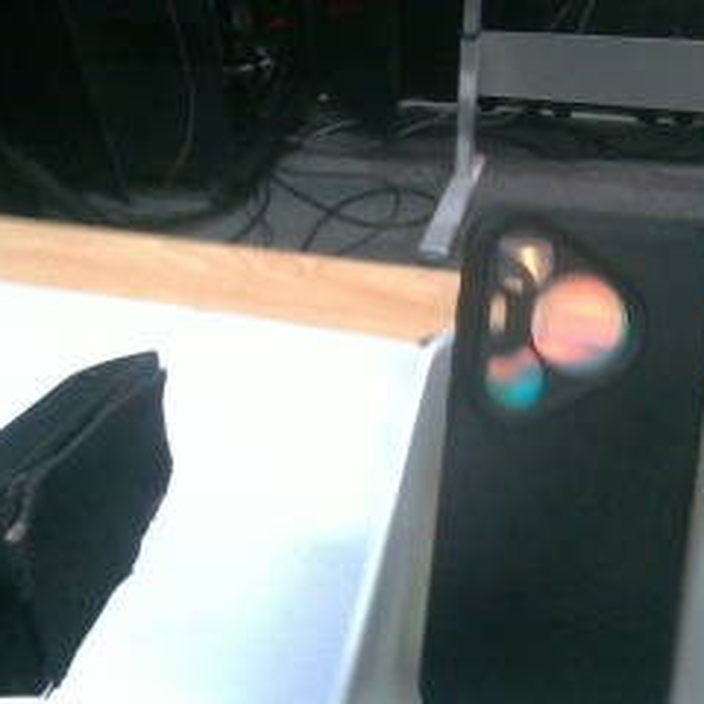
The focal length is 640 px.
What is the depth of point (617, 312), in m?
0.191
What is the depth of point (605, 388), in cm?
19.2
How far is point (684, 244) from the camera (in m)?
0.189
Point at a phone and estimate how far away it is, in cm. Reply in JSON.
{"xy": [573, 453], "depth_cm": 19.3}
